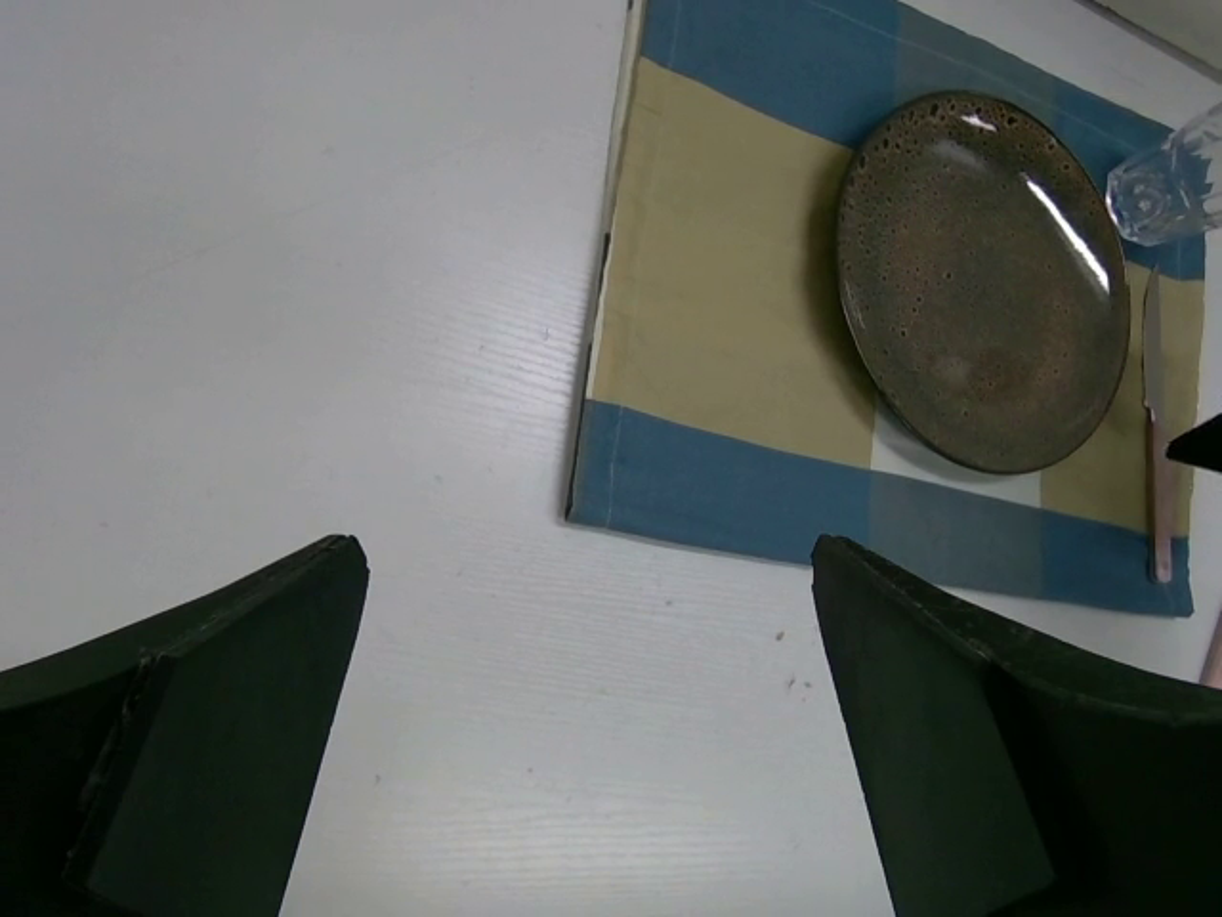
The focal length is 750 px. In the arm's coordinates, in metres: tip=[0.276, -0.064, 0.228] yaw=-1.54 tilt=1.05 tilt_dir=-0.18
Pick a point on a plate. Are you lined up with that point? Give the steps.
Plate: at (978, 243)
Spot straight below the gripper: (444, 559)
Gap right in the image ≈ 0.329 m
Gap up in the image ≈ 0.201 m
Image right, in the arm's axes = (cos(yaw), sin(yaw)) = (cos(-1.54), sin(-1.54)) = (0.031, -1.000)
Image up, in the arm's axes = (-sin(yaw), cos(yaw)) = (1.000, 0.031)
Move = gap right * image right + gap up * image up = 0.329 * (0.031, -1.000) + 0.201 * (1.000, 0.031) = (0.211, -0.323) m
New position = tip + move = (0.276, -0.064) + (0.211, -0.323) = (0.487, -0.387) m
Distance to move = sqrt(0.211^2 + (-0.323)^2) = 0.386 m
Lined up (within 0.02 m)? 0.386 >= 0.02, so no
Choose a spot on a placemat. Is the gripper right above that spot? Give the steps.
Placemat: at (736, 434)
Spot straight below the gripper: (444, 559)
Gap right in the image ≈ 0.153 m
Gap up in the image ≈ 0.067 m
Image right, in the arm's axes = (cos(yaw), sin(yaw)) = (cos(-1.54), sin(-1.54)) = (0.031, -1.000)
Image up, in the arm's axes = (-sin(yaw), cos(yaw)) = (1.000, 0.031)
Move = gap right * image right + gap up * image up = 0.153 * (0.031, -1.000) + 0.067 * (1.000, 0.031) = (0.072, -0.151) m
New position = tip + move = (0.276, -0.064) + (0.072, -0.151) = (0.348, -0.215) m
Distance to move = sqrt(0.072^2 + (-0.151)^2) = 0.167 m
Lined up (within 0.02 m)? 0.167 >= 0.02, so no
